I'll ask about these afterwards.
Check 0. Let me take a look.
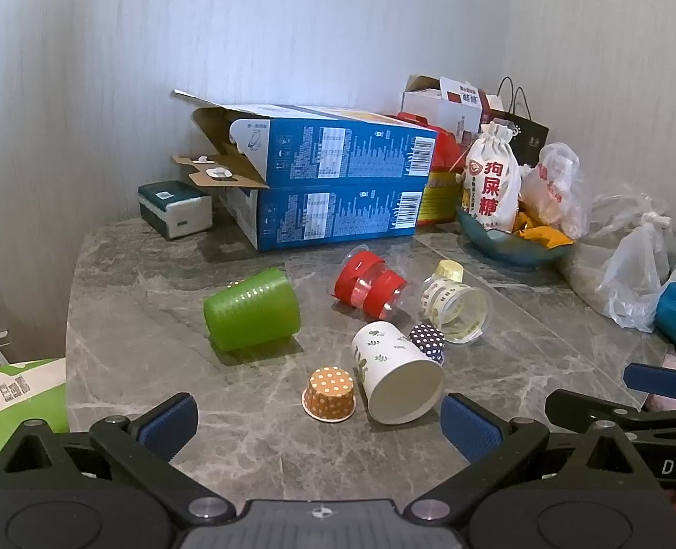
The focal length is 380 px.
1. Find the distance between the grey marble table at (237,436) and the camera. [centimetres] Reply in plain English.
The z-distance from the camera to the grey marble table at (237,436) is 28.0cm.
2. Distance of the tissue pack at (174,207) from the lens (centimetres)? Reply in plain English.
The estimated depth of the tissue pack at (174,207) from the camera is 55.7cm.
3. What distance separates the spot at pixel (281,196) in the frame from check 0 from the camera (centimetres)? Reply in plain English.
The range from the camera to the spot at pixel (281,196) in the frame from check 0 is 53.4cm.
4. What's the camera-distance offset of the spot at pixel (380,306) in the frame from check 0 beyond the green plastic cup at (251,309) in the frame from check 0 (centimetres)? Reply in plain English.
The depth of the spot at pixel (380,306) in the frame from check 0 exceeds that of the green plastic cup at (251,309) in the frame from check 0 by 7.1cm.
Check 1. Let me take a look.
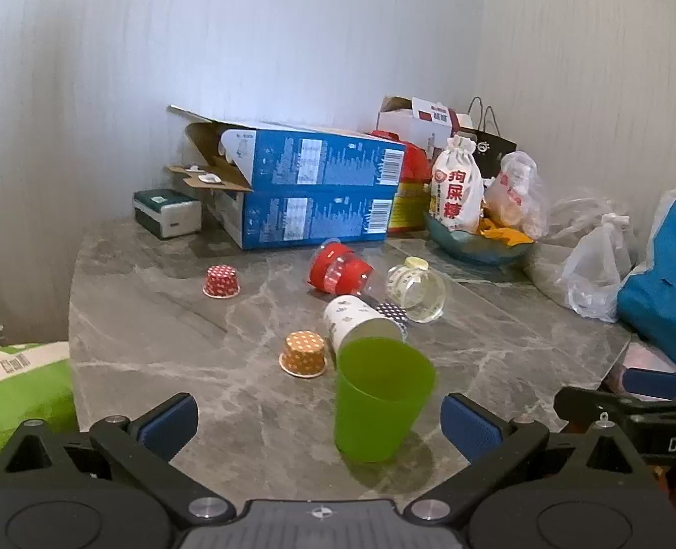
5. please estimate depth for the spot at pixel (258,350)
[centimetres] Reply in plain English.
In this image, the depth of the spot at pixel (258,350) is roughly 38.9cm.
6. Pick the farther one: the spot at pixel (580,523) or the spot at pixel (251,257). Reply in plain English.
As for the spot at pixel (580,523) and the spot at pixel (251,257), the farther away is the spot at pixel (251,257).
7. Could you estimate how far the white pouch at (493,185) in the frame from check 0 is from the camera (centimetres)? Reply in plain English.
The white pouch at (493,185) in the frame from check 0 has a depth from the camera of 59.3cm.
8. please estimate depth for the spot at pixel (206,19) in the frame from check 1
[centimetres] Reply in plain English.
The distance between the lens and the spot at pixel (206,19) in the frame from check 1 is 61.4cm.
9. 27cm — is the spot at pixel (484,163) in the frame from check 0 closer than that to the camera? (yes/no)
No
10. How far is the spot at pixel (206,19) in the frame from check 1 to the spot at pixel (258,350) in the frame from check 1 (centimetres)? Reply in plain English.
The spot at pixel (206,19) in the frame from check 1 and the spot at pixel (258,350) in the frame from check 1 are 68.1cm apart.
